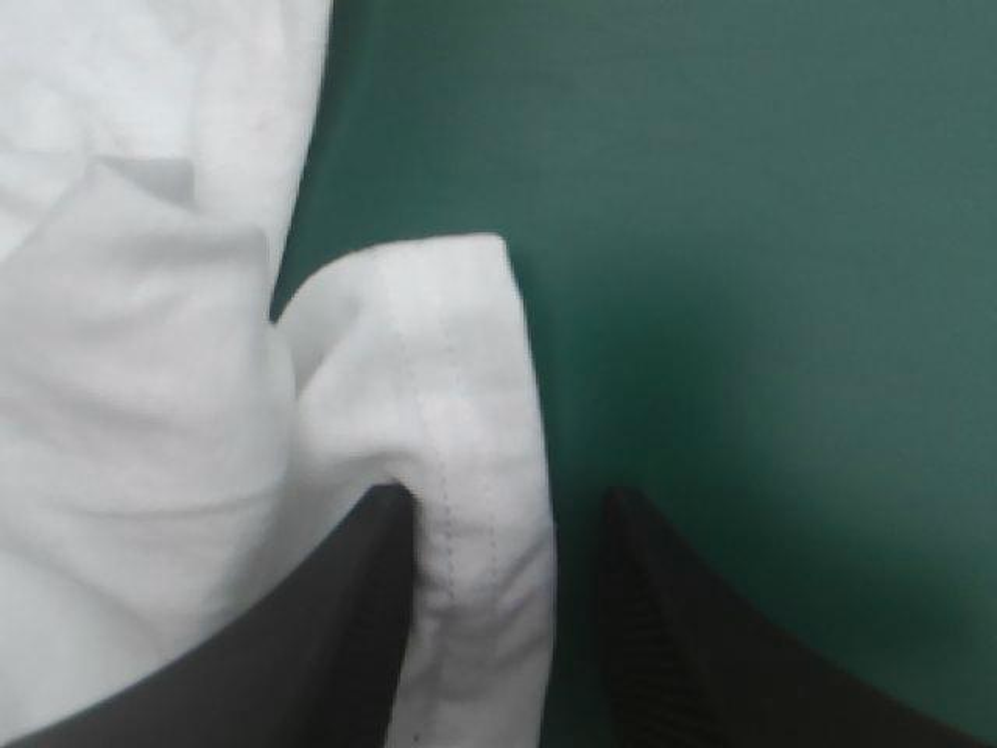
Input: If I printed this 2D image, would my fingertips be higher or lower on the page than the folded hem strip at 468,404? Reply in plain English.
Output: The fingertips are lower in the 2D image.
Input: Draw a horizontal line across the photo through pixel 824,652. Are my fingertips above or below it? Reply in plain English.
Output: The fingertips appear above pixel 824,652 in the photo.
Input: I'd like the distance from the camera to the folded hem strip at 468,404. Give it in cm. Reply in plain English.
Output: Depth: 11.4 cm.
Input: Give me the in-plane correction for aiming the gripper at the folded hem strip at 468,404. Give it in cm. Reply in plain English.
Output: Shift 0.6 cm to the left and 2.4 cm up.
